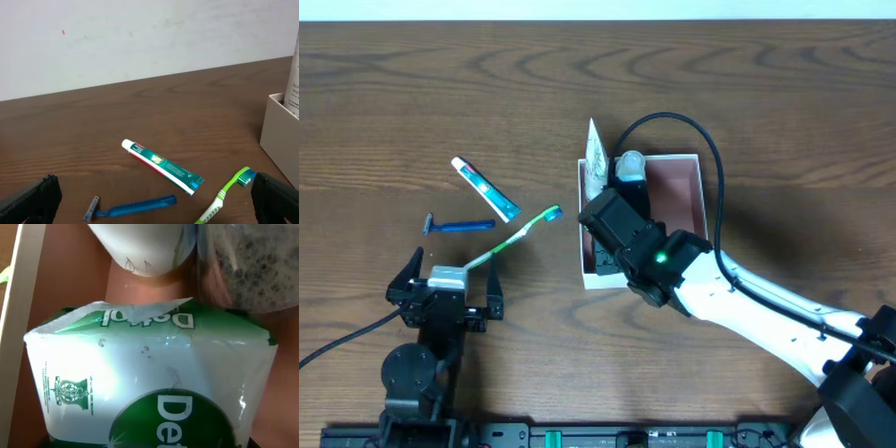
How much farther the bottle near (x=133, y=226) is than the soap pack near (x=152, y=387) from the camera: 0.033 meters.
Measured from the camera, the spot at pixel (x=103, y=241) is 0.118 meters away.
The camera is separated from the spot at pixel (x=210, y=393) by 0.061 meters.
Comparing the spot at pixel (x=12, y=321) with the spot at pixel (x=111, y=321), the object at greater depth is the spot at pixel (x=12, y=321).
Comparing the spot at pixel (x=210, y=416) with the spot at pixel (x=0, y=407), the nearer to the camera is the spot at pixel (x=210, y=416).
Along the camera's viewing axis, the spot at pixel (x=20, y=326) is 0.100 meters out.
